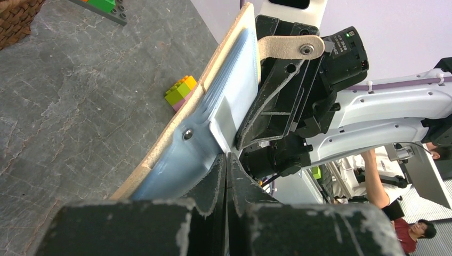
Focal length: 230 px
Q1. Looking down the gripper's axis, how far ahead of the tips is the basket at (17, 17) in centimetres? A rough figure will do.
A1. 12 centimetres

Q2. The basket, relative to the gripper: left side or right side?
A2. left

